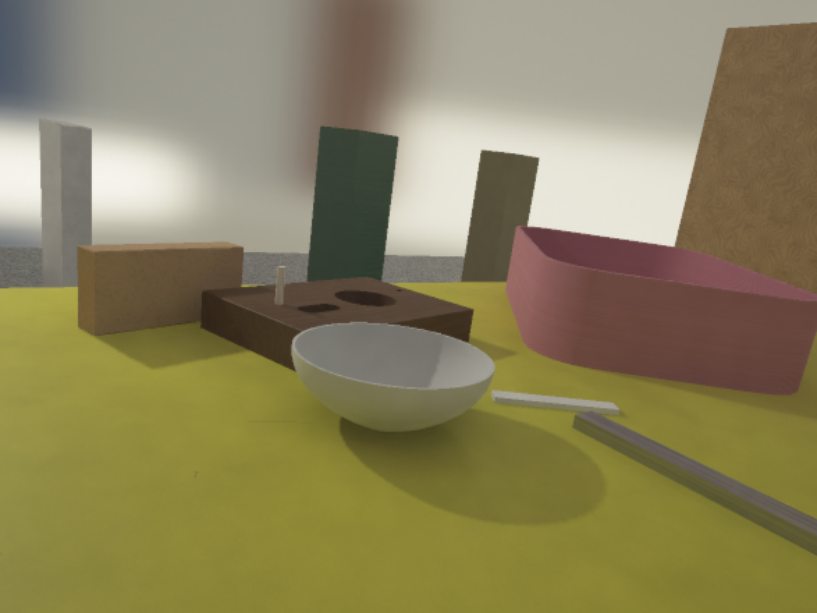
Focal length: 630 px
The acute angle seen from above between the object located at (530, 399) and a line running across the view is 3 degrees.
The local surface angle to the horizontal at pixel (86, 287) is 90 degrees.
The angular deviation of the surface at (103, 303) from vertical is 0 degrees.
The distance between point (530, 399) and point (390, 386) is 5.3 inches.
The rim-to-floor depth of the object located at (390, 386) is 1.4 inches.
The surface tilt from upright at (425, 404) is 18 degrees.
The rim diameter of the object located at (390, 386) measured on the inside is 4.0 inches.
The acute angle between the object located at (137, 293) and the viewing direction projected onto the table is 37 degrees.
